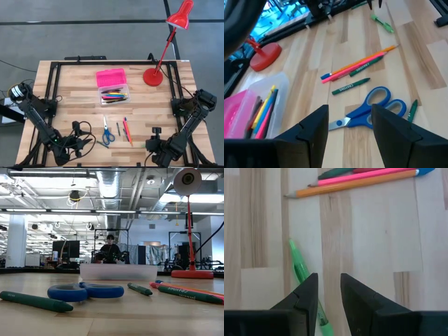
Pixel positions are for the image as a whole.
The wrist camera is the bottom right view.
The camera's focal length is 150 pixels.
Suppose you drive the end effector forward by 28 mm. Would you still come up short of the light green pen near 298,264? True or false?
True.

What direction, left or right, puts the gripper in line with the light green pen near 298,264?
Left.

